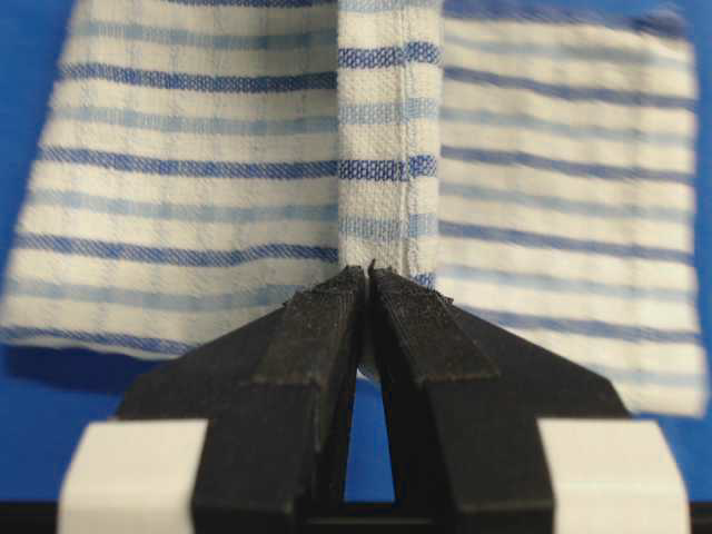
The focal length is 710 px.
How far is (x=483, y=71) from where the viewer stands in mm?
232

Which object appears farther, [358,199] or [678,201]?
[678,201]

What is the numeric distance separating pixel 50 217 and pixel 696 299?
0.201m

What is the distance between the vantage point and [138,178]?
20.9 cm

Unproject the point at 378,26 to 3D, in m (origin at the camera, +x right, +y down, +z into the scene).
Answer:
(0.009, -0.058, 0.172)

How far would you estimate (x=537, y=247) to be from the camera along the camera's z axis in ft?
0.722

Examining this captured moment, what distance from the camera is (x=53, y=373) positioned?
0.208m

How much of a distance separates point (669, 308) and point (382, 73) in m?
0.120

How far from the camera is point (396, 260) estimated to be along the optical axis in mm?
168

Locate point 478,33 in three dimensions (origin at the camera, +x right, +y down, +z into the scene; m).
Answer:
(0.045, -0.076, 0.234)

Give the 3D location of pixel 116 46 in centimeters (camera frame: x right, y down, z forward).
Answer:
(-7.1, -6.7, 22.0)

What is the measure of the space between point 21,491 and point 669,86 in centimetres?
23.7

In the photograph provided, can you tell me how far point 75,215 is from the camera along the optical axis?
20.5cm

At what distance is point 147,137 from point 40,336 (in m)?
0.066

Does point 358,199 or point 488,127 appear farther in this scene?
point 488,127

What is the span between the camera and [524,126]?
0.751 feet

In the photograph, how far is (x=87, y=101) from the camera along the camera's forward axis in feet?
0.705

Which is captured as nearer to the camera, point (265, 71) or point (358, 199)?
point (358, 199)

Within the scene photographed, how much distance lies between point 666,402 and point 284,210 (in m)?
0.128

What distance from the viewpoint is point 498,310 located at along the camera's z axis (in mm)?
214

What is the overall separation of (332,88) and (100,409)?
117 mm
